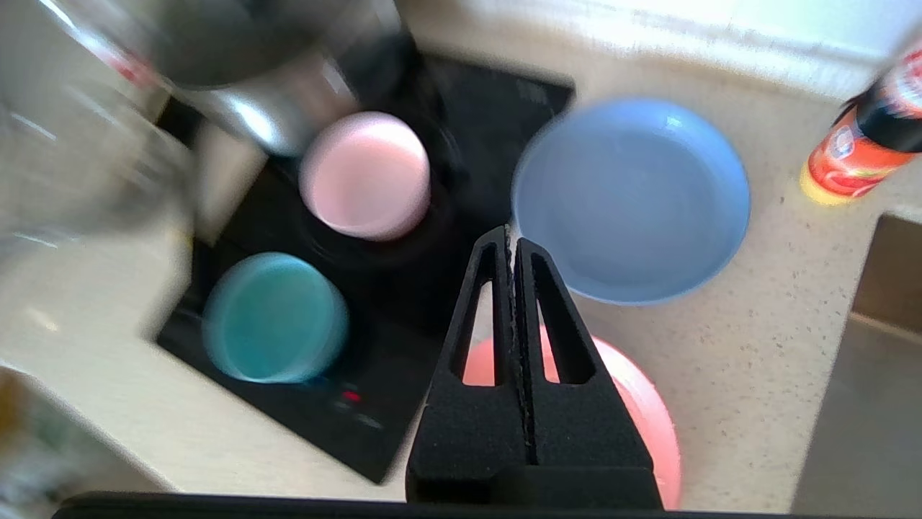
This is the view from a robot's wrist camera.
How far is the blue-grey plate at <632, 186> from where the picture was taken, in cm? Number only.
45.3
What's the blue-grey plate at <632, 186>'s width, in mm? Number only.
207
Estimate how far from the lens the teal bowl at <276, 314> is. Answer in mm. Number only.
464
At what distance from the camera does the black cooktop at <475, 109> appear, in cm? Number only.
51.3
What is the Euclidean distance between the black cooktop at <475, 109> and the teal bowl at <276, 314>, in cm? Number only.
30.1
